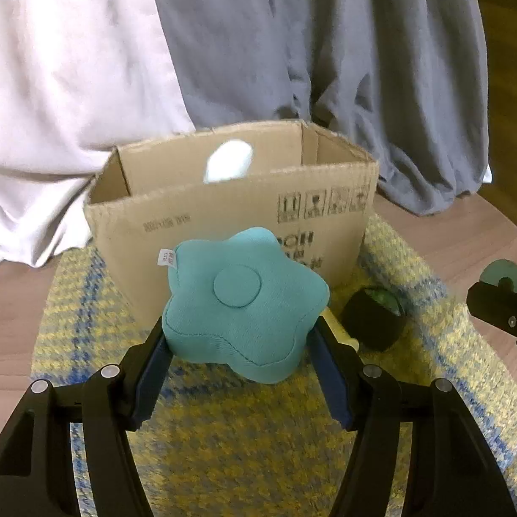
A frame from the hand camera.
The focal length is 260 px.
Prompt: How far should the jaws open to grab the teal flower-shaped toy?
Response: 7.1 centimetres.

